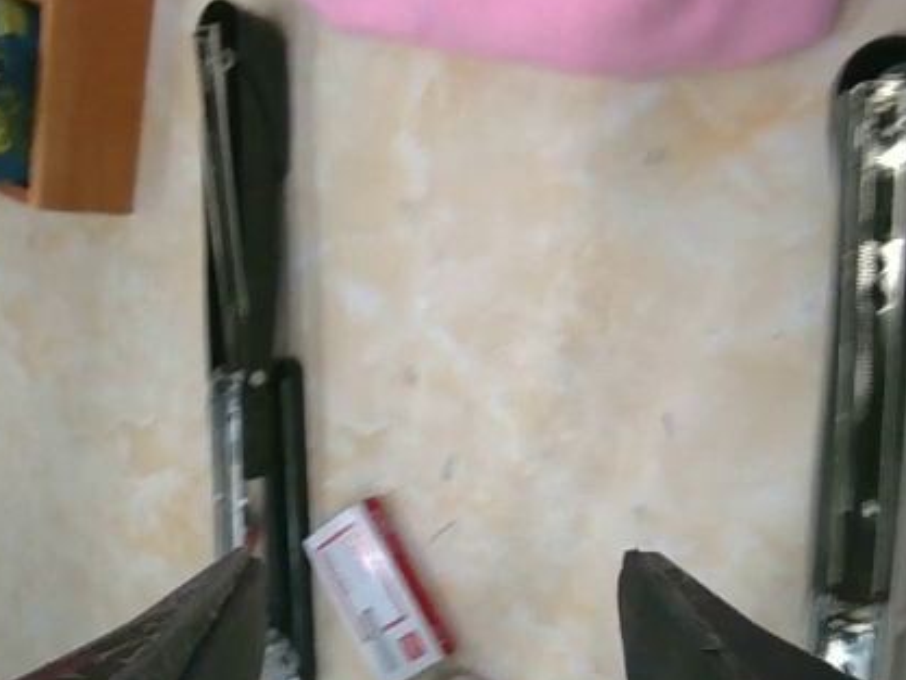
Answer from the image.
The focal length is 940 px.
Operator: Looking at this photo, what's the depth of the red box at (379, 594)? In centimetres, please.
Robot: 36.6 cm.
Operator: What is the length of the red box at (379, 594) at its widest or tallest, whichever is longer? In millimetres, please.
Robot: 70 mm.
